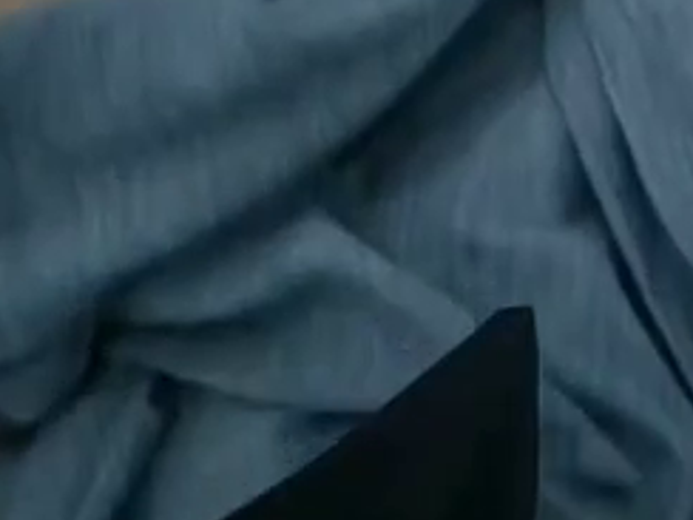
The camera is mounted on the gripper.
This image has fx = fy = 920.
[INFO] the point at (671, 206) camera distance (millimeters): 148
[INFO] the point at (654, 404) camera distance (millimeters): 145
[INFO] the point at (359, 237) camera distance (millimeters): 172
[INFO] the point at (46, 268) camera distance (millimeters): 167
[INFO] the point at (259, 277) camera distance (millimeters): 166
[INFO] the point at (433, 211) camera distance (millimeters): 169
